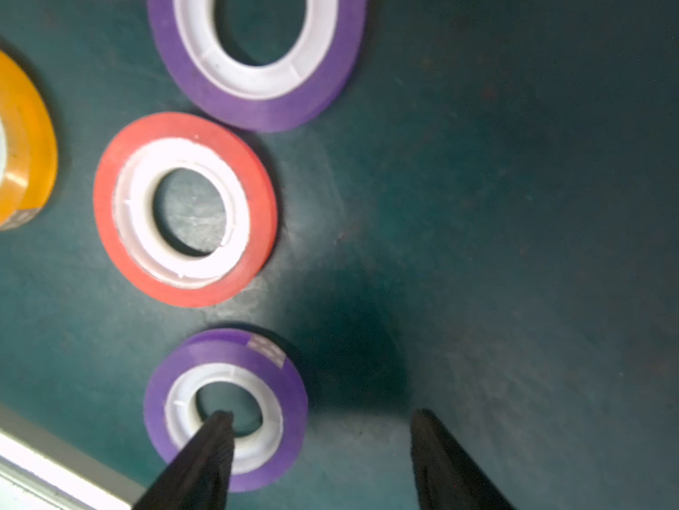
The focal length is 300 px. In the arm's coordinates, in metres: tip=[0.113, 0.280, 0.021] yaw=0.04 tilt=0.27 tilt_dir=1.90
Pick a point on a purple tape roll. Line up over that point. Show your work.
Purple tape roll: at (225, 354)
Where the gripper would land: (326, 406)
Gap right in the picture ≈ -0.033 m
Gap up in the picture ≈ 0.021 m
Picture right, in the arm's axes = (cos(yaw), sin(yaw)) = (cos(0.04), sin(0.04)) = (0.999, 0.040)
Picture up, in the arm's axes = (-sin(yaw), cos(yaw)) = (-0.040, 0.999)
Move = gap right * picture right + gap up * picture up = -0.033 * (0.999, 0.040) + 0.021 * (-0.040, 0.999) = (-0.034, 0.020) m
Target = tip + move = (0.113, 0.280) + (-0.034, 0.020) = (0.079, 0.300) m
Distance to move = sqrt((-0.034)^2 + 0.020^2) = 0.039 m
Already lined up (within 0.02 m)? 0.039 >= 0.02, so no
